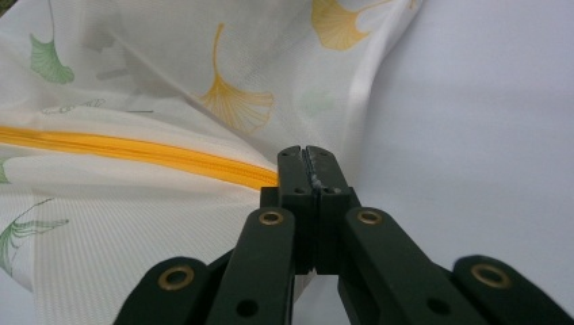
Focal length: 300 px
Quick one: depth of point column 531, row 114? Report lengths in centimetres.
The depth is 16.1 centimetres.
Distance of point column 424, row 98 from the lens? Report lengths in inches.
Point column 424, row 98 sits about 7.2 inches away.
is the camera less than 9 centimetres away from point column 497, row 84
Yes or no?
no
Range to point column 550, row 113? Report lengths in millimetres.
The depth is 159 millimetres.
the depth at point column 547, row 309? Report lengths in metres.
It's about 0.049 metres away.
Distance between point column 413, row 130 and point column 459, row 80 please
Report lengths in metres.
Straight line: 0.045 metres.
